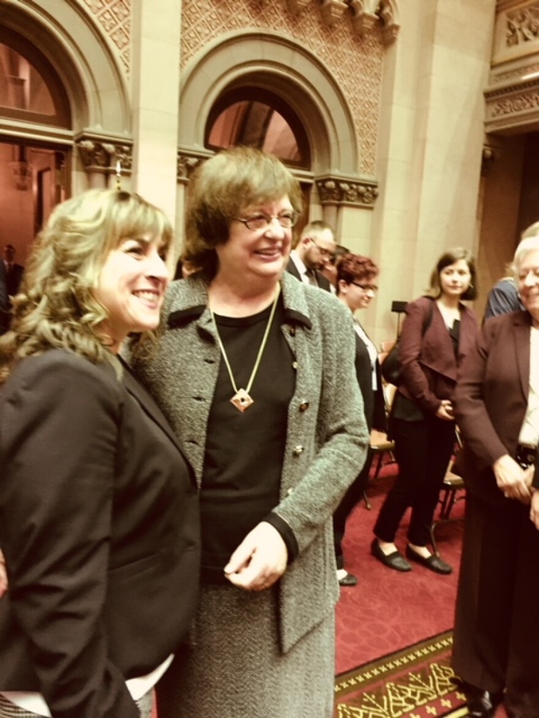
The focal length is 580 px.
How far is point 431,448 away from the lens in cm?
344

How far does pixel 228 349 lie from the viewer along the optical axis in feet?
4.35

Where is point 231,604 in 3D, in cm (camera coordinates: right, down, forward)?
(-8, 55, 129)

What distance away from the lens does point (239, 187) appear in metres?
1.26

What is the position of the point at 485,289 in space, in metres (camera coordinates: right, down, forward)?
(2.95, -0.95, 7.86)

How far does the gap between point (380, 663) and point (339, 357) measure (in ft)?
6.18

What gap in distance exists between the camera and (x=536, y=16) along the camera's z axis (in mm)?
6246

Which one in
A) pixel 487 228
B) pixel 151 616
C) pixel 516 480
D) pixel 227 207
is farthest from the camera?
pixel 487 228

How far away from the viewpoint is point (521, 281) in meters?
2.08

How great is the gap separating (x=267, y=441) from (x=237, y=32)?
522 cm

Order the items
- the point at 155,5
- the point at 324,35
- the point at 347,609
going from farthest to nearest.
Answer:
the point at 324,35 > the point at 155,5 > the point at 347,609

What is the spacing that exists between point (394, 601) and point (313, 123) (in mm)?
4960

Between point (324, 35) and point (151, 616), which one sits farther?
point (324, 35)

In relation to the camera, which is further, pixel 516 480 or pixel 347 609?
pixel 347 609

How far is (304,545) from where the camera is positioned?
1.26 meters

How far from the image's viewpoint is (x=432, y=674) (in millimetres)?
2551

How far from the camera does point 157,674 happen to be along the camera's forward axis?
3.67ft

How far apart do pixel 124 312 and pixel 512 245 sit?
309 inches

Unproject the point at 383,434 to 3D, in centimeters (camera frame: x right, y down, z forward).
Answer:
(90, 60, 457)

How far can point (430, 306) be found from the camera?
329 cm

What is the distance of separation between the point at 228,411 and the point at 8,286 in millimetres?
4659

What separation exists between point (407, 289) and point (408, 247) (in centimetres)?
48

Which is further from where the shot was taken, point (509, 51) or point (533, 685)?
point (509, 51)
